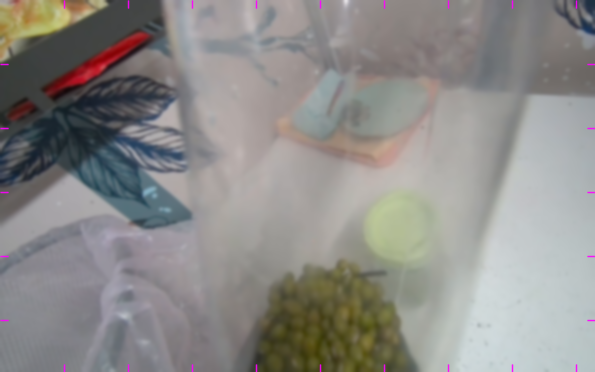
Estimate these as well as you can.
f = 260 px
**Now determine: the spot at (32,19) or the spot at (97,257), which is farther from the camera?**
I think the spot at (32,19).

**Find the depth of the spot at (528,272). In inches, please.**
That's 11.9 in.

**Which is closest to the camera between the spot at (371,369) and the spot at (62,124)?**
The spot at (371,369), it seems.

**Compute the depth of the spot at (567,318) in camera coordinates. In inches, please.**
It's about 10.4 in away.

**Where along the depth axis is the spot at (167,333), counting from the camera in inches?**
It's roughly 6.4 in from the lens.

